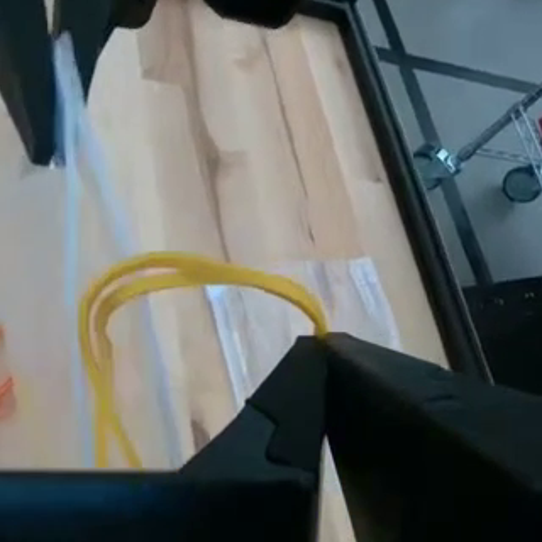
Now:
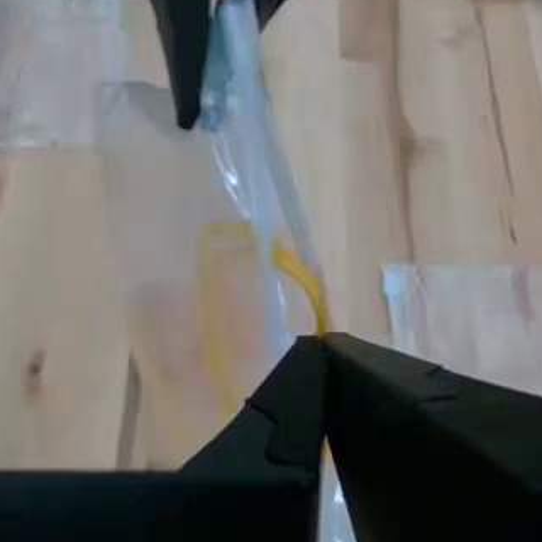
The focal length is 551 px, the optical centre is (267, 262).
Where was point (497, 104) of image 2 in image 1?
[286, 119]
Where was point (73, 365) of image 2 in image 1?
out of view
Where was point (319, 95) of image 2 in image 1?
[125, 116]
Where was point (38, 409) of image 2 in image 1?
out of view
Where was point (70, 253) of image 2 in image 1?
out of view
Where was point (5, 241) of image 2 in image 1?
out of view
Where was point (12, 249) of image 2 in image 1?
out of view
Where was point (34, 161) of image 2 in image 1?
out of view
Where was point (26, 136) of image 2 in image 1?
out of view
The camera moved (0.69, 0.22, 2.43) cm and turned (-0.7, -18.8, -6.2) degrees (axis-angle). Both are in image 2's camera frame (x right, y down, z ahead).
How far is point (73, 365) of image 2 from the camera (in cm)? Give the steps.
Same point in image 1: out of view, so can't triangulate
Depth by eye ≈ 30.9 cm
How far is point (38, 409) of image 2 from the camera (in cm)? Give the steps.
Same point in image 1: out of view, so can't triangulate
Depth by eye ≈ 29.7 cm
